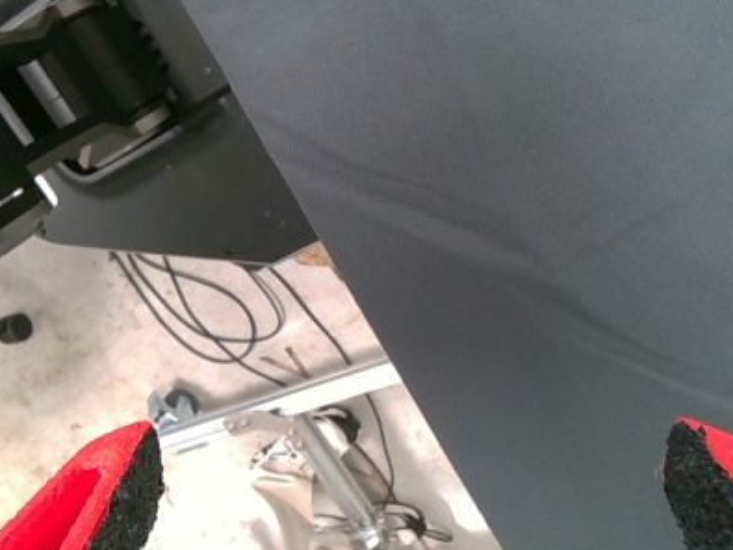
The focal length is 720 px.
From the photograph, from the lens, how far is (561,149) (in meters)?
0.213

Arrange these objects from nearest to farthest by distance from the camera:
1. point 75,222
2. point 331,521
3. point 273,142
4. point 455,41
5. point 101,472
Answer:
point 101,472 → point 455,41 → point 273,142 → point 75,222 → point 331,521

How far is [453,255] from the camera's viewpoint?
0.236 m

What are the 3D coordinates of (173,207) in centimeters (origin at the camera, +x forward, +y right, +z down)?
(93.0, -25.2, -8.8)

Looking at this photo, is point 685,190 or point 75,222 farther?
point 75,222

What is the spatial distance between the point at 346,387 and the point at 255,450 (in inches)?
13.43

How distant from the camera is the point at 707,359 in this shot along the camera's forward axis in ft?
0.770

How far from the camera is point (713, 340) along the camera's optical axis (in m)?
0.231

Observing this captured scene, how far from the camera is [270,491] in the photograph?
1454 millimetres

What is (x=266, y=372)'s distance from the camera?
1.490 m

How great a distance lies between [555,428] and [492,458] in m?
0.027

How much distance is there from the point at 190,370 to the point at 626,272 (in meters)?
1.402

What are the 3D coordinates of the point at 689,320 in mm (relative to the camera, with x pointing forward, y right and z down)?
(230, 103, 15)

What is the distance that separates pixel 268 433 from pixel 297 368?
171mm

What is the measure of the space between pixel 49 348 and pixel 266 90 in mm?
1549

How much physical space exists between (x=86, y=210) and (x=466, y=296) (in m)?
0.828

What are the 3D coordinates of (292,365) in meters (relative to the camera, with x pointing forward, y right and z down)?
(1.468, -0.153, 0.185)

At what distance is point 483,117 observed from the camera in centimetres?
21.3

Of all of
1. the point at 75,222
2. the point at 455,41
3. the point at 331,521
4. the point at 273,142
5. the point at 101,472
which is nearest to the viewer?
the point at 101,472

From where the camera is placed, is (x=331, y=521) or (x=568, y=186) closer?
(x=568, y=186)

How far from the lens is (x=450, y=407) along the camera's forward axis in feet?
0.865

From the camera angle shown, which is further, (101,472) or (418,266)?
(418,266)

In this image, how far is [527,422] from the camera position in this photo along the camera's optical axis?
26.0 centimetres
